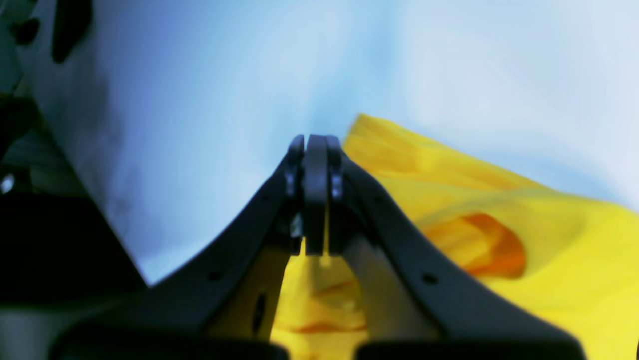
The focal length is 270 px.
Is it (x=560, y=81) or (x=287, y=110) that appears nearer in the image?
(x=560, y=81)

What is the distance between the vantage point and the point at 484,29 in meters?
0.216

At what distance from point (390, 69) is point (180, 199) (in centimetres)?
27.1

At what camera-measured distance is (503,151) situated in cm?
19.4

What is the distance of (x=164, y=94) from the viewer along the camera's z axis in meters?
0.373

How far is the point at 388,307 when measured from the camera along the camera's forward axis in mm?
67

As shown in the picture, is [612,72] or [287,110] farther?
[287,110]

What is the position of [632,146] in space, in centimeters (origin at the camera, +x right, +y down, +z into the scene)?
(19.3, -2.1, 16.5)

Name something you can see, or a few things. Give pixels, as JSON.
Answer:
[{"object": "T-shirt", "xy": [498, 200]}]

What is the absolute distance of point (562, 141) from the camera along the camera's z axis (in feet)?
0.593

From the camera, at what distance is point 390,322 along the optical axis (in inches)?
2.63

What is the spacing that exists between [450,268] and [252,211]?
5.3cm

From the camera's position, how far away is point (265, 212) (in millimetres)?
78

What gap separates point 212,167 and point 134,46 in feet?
0.953

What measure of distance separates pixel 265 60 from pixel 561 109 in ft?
0.889

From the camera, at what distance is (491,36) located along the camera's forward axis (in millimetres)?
213

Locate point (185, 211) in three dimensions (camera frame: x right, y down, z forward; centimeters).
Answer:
(-15.8, 3.7, 31.9)

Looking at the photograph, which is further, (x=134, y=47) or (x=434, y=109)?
(x=134, y=47)
